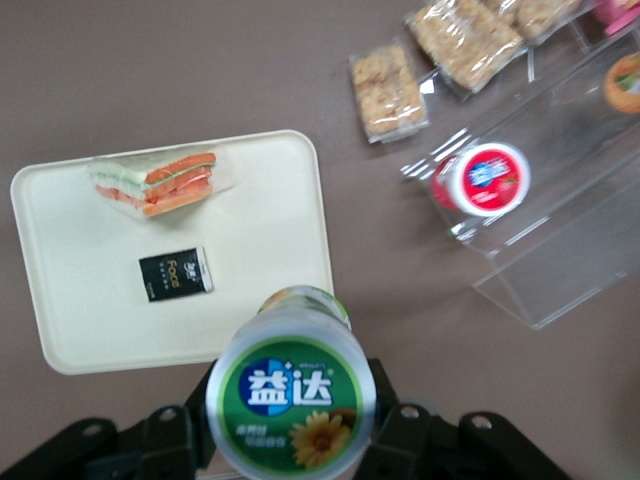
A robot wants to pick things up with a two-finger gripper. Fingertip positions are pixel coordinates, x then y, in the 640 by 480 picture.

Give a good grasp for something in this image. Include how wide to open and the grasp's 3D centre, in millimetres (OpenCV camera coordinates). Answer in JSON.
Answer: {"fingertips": [[143, 229], [144, 150]], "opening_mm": 81, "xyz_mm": [-184, -51, 392]}

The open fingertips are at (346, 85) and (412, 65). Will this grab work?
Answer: Yes

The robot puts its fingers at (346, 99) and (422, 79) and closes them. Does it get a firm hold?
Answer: Yes

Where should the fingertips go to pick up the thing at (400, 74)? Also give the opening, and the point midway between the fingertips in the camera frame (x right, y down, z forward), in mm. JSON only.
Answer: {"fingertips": [[347, 102], [423, 83]], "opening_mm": 85, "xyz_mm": [67, -162, 421]}

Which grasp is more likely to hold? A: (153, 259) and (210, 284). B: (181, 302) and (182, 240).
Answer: B

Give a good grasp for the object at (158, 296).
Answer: [[172, 242], [186, 301]]

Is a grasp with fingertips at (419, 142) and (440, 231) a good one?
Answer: No

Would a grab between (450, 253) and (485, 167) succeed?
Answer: No

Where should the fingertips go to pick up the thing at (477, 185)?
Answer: [[472, 135], [480, 226]]

